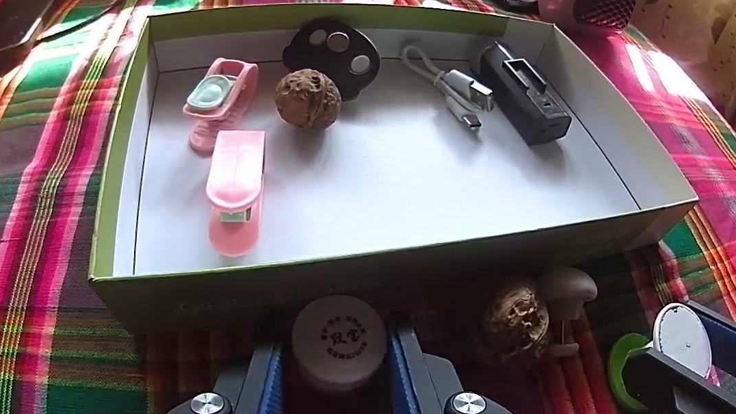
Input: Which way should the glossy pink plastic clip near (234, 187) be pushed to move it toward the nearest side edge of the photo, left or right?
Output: left
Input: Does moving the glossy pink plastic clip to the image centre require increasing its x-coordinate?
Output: yes
